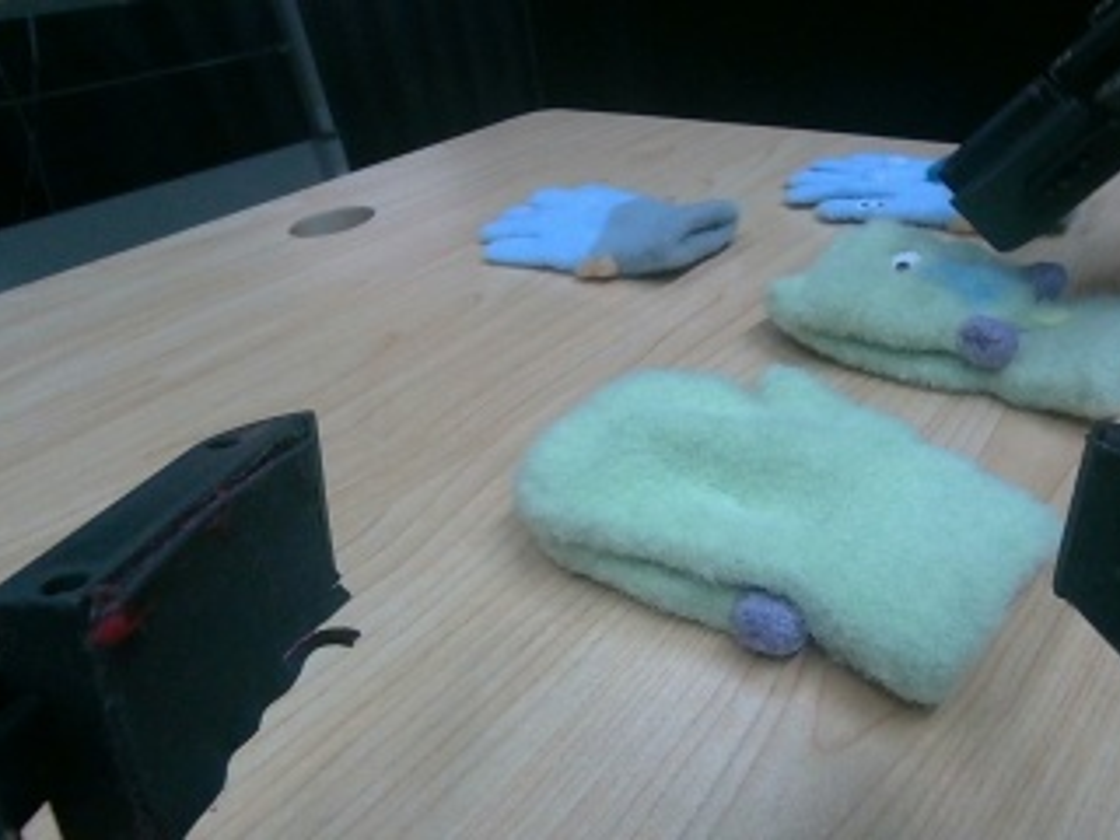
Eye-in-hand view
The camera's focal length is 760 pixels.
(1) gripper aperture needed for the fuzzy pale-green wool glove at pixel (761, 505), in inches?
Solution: About 4in.
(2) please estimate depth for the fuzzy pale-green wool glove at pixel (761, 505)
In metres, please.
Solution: About 0.17m.
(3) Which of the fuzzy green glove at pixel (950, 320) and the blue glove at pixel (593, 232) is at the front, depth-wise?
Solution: The fuzzy green glove.
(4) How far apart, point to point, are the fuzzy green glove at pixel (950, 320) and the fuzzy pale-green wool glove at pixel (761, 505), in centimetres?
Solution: About 10cm.
